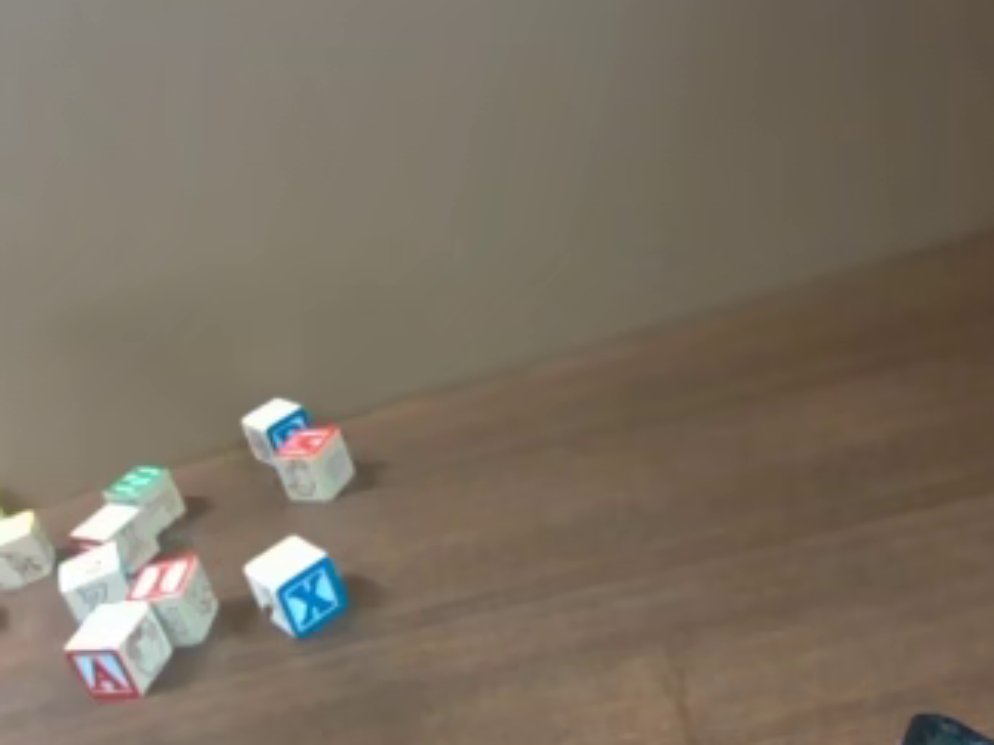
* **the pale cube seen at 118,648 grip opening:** 4.0 centimetres
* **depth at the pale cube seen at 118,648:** 42.5 centimetres
